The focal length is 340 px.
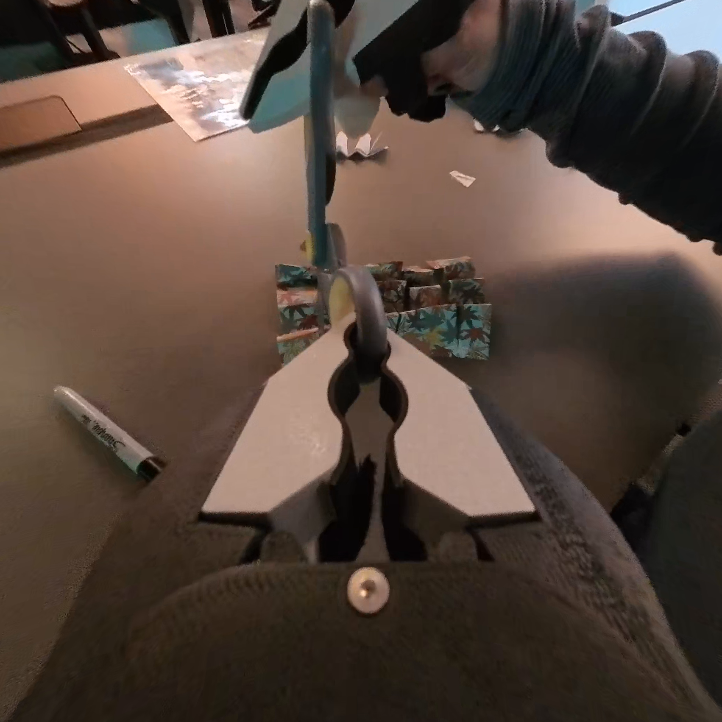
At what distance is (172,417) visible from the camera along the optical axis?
231 mm

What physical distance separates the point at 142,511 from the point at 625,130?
334mm

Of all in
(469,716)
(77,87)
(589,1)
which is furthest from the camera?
(589,1)

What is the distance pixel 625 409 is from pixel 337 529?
0.705 feet

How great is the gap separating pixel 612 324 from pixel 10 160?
1.981 ft

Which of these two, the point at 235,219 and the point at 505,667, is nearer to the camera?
the point at 505,667

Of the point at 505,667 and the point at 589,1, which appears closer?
the point at 505,667

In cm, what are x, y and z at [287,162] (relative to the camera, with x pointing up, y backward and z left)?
(21.7, -37.5, 7.9)

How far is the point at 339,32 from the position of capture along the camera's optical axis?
16.4 centimetres

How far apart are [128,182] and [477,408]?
0.420 meters

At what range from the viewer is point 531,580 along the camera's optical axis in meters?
0.051

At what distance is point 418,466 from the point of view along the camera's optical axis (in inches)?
2.88

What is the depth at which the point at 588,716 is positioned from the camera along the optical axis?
3.9cm

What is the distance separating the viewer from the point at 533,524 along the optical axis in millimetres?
62

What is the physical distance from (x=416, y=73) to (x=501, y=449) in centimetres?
20.1

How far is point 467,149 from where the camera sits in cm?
39.5

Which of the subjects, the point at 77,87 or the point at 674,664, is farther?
the point at 77,87

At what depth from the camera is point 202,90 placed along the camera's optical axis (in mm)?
446

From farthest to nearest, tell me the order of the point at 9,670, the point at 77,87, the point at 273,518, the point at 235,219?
the point at 77,87
the point at 235,219
the point at 9,670
the point at 273,518

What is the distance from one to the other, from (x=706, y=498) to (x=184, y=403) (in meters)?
0.326

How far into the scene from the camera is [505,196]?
1.158ft

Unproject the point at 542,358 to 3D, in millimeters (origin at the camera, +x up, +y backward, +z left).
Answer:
(2, -256, -140)

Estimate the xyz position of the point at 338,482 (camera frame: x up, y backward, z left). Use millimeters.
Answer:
(-25, -72, 4)
